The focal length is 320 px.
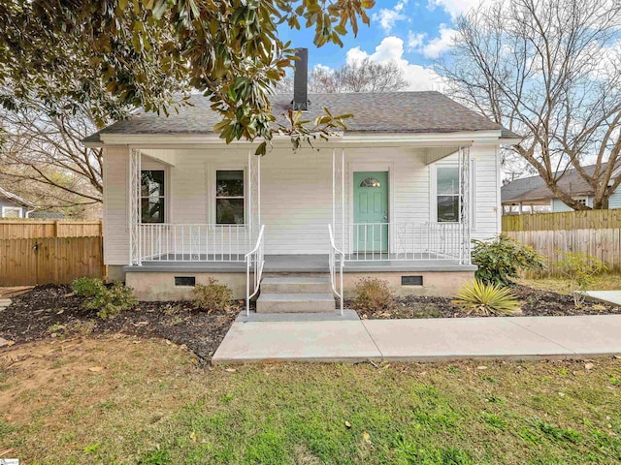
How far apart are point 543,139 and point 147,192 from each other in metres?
13.5

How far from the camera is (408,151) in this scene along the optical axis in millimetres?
7551

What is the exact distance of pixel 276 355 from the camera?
11.3 ft

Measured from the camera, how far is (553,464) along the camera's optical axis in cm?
193

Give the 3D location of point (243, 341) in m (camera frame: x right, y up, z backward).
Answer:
(-0.81, -1.31, -3.84)

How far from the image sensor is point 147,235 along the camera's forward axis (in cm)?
739

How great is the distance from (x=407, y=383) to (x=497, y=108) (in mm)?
13412

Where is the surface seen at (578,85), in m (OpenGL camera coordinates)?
(9.16, 5.02, -10.97)

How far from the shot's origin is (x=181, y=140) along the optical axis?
5.88 meters

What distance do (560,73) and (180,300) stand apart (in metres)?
13.9

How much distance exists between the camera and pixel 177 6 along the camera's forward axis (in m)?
2.04

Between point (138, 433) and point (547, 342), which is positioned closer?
point (138, 433)

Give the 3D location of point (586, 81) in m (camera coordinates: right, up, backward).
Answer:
(9.29, 5.08, -10.82)

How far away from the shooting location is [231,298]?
5.82m

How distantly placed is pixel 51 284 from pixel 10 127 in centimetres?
606

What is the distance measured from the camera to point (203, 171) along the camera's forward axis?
299 inches

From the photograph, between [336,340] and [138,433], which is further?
[336,340]

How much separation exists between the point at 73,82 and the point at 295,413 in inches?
320

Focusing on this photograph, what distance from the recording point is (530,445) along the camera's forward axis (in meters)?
2.09

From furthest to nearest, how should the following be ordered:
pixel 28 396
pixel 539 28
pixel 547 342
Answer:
pixel 539 28
pixel 547 342
pixel 28 396

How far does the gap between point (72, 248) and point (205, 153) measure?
163 inches

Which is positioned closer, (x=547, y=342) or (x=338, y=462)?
(x=338, y=462)

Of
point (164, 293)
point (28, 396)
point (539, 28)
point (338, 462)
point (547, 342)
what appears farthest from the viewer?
point (539, 28)
